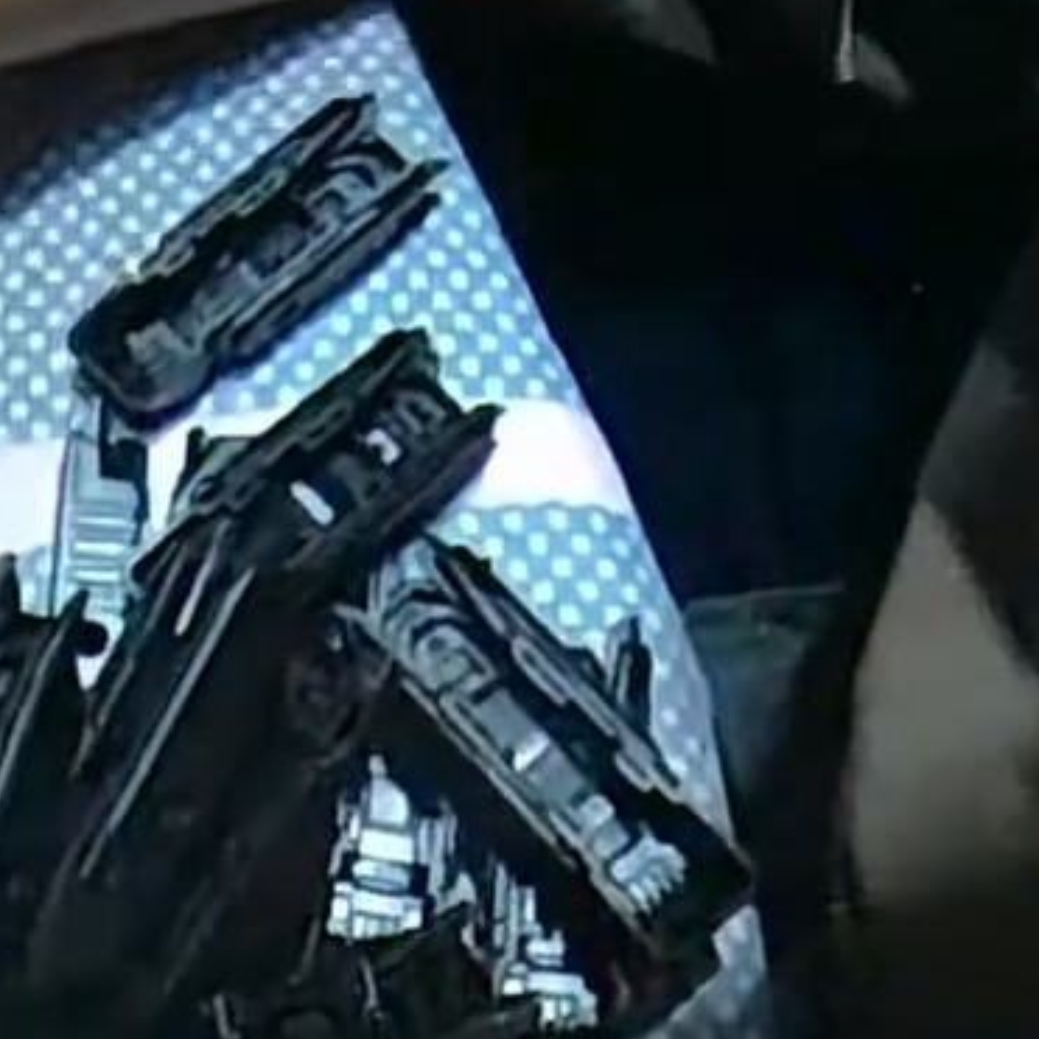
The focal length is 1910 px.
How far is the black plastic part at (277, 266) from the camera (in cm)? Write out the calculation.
Opposite edges: (90, 398), (396, 145)
Actual size ≈ 6.5 cm
Apparent size = √((396 − 90)² + (398 − 145)²) = 397 px
Distance = focal length × actual size ÷ apparent size = 1910 × 6.5 ÷ 397 = 31.3 cm
